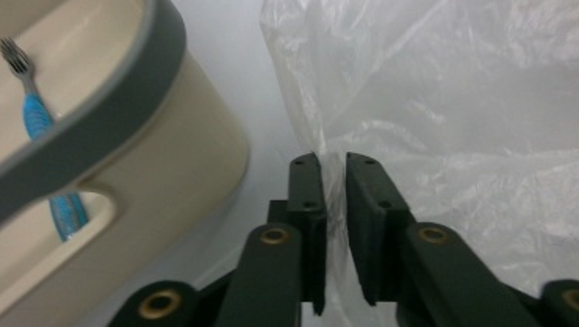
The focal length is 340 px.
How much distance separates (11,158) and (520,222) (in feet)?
0.479

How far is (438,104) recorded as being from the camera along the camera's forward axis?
0.490 ft

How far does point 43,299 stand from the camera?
0.128 metres

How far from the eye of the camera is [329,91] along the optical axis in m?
0.167

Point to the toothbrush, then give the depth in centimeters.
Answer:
(39, 119), 21.6 centimeters

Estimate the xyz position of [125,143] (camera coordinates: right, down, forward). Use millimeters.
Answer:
(-45, -6, 95)

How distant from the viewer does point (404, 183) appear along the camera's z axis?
133mm

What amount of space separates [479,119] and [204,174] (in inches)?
4.57

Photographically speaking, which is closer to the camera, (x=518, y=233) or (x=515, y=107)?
(x=518, y=233)

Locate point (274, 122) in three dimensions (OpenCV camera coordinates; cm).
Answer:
(-0.8, -2.1, 17.9)

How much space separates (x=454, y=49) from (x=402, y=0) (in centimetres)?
4.3

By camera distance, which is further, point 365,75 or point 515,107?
point 365,75

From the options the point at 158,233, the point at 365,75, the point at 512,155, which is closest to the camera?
the point at 512,155

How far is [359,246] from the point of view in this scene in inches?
3.38

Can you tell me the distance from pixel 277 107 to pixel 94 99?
10.6 cm

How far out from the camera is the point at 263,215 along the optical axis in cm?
16.0

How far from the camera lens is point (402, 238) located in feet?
0.233

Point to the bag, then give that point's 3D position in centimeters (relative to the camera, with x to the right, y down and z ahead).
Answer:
[482, 127], at (7.9, -1.5, 13.5)

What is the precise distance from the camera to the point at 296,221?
7.8 cm
